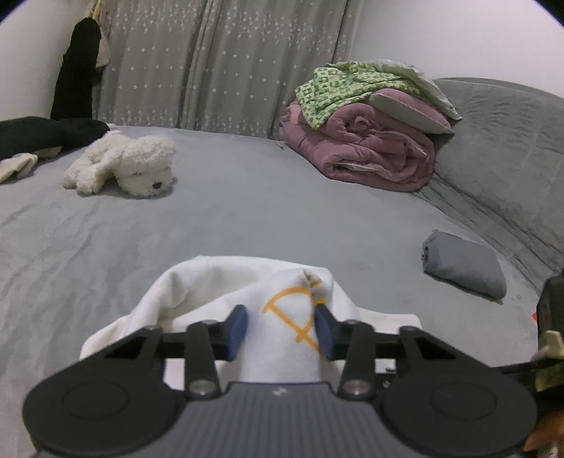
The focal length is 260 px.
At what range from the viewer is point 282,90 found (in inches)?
77.65

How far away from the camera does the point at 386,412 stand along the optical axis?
0.161 ft

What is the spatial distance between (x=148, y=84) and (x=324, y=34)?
5.160ft

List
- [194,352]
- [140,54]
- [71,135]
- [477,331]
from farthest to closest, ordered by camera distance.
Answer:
[140,54], [71,135], [477,331], [194,352]

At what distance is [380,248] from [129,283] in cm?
41.0

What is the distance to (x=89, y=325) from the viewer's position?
0.187 metres

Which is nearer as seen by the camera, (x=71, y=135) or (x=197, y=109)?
(x=71, y=135)

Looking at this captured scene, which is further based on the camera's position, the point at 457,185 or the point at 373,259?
the point at 457,185

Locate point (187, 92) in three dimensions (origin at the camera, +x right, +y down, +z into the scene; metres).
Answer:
(-0.771, -1.292, 1.797)

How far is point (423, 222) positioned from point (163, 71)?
2.185 metres

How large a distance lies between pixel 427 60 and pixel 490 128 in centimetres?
70.8

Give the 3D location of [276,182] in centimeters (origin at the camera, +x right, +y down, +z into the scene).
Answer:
(-1.1, -17.3, 67.1)

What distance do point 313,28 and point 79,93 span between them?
2.077 m

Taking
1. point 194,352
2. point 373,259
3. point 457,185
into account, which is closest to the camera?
point 194,352

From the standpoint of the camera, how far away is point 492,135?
0.675 metres

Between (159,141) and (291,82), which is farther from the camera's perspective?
(291,82)

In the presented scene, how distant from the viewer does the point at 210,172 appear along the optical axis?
24.93 inches

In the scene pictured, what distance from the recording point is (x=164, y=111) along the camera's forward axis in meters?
1.844

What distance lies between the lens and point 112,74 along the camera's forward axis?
1.539 meters

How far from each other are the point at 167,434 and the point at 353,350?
2.39 inches

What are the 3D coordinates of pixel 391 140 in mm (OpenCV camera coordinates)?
(406, -398, 846)

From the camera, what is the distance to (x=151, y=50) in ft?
4.972

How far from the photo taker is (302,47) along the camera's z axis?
5.804ft
